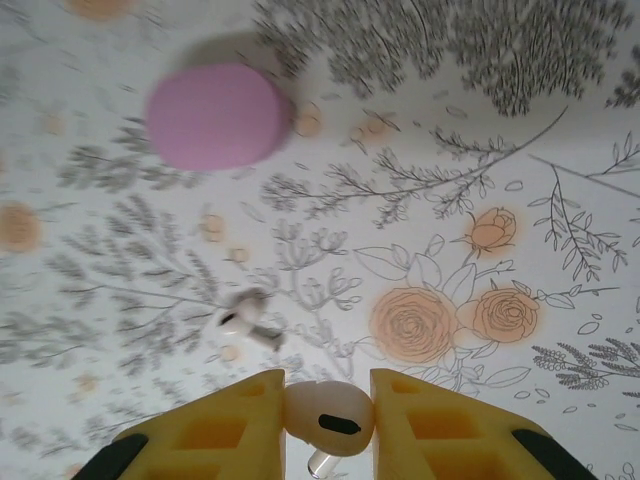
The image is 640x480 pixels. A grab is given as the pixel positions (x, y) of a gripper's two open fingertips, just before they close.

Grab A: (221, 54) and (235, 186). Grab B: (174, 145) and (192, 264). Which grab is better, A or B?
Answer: A

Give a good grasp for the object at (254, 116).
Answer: [[217, 47], [239, 191]]

